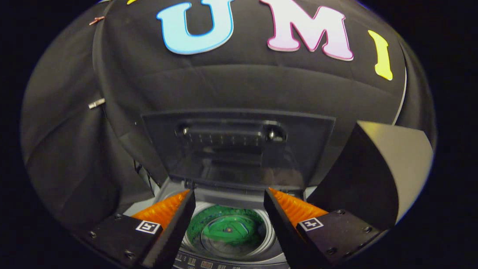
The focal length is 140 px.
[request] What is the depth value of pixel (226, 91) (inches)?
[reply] Approximately 20.3 inches
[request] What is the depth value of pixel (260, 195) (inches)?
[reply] Approximately 11.5 inches
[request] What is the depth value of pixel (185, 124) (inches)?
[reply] Approximately 9.2 inches
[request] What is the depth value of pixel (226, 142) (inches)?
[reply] Approximately 9.3 inches
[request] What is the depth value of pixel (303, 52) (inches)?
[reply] Approximately 15.3 inches
